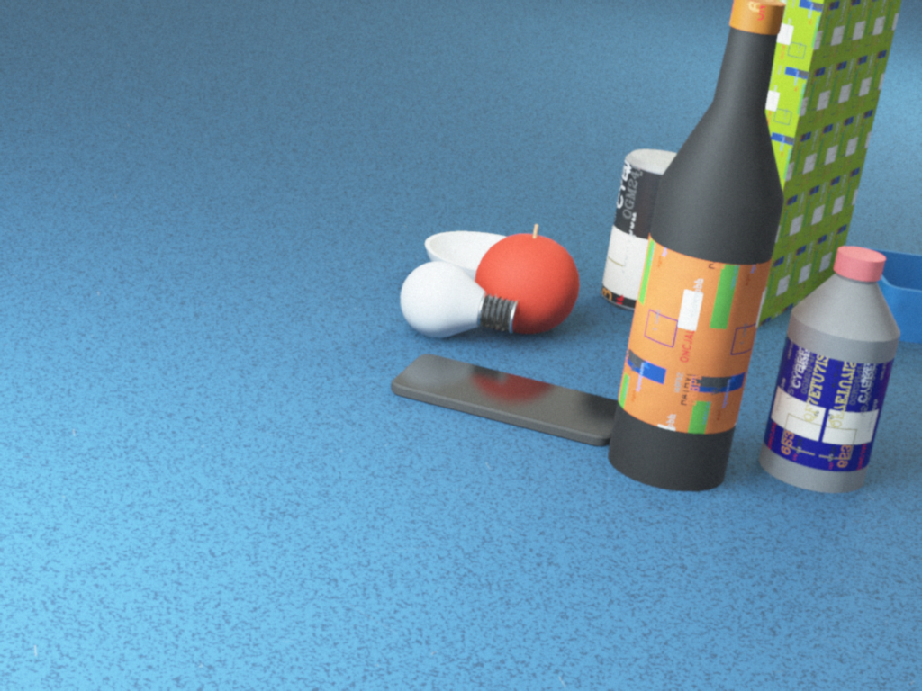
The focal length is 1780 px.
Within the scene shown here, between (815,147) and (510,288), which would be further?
(815,147)

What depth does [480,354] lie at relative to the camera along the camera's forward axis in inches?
50.77

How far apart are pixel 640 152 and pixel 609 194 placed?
13.83 inches

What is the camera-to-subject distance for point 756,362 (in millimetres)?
1364

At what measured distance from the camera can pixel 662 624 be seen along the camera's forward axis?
0.942 m

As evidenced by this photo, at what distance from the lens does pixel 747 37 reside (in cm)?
103.8

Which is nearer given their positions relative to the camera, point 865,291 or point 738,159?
point 738,159

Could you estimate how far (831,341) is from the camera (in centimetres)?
111.1

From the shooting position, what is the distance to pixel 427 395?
1.183 meters

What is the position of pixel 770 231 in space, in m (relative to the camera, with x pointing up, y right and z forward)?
(0.068, 0.185, 1.066)

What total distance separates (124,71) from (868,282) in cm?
109.9

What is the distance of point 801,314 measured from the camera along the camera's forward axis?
1.129 meters

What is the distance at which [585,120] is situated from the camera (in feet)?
6.871

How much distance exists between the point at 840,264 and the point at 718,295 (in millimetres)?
102

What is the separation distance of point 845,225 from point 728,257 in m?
0.549

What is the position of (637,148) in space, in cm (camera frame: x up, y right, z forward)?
(22.0, 19.7, 199.2)

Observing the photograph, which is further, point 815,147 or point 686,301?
point 815,147
